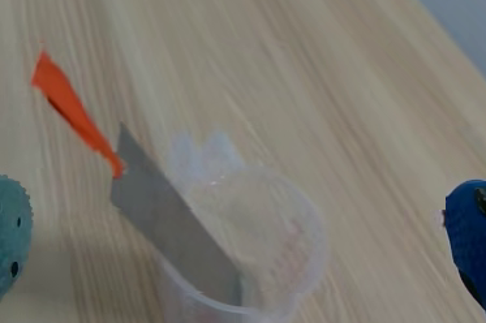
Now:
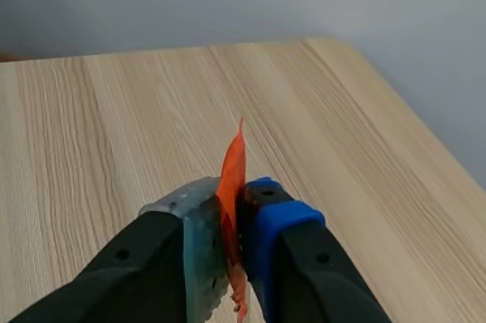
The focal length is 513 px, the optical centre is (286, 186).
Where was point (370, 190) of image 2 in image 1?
[360, 44]
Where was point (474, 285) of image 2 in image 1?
[456, 137]
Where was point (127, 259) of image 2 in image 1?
on the gripper
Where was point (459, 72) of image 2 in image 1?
out of view
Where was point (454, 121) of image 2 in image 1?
[441, 14]
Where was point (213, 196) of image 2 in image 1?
on the gripper
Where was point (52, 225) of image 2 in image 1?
[28, 26]
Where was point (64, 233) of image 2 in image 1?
[41, 35]
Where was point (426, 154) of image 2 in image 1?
[417, 22]
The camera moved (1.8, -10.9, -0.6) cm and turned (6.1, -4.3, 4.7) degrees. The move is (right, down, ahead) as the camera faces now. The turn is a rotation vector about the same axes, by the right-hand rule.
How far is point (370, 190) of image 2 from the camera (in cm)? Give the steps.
Match in image 1: (360, 44)
Lens distortion: small
Corrected for the turn = (360, 44) rotated by (-6.1, 4.3, -4.7) degrees = (388, 93)
Disparity in y = 93 - 190 = -97 px
Pixels from centre = 93 - 186 = -93 px
Depth = (focal length * move down - pixels from centre * move ahead) / disparity = (513 * (-10.9) - (-93) * (-0.6)) / (-97) = (-5591.7 - 55.8) / (-97) = -5647.5 / (-97) = 58.2 cm
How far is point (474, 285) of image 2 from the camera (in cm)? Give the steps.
Match in image 1: (456, 137)
Lens distortion: small
Corrected for the turn = (456, 137) rotated by (-6.1, 4.3, -4.7) degrees = (496, 175)
Disparity in y = 175 - 285 = -110 px
Pixels from centre = 175 - 186 = -11 px
Depth = (focal length * move down - pixels from centre * move ahead) / disparity = (513 * (-10.9) - (-11) * (-0.6)) / (-110) = (-5591.7 - 6.6) / (-110) = -5598.3 / (-110) = 50.9 cm
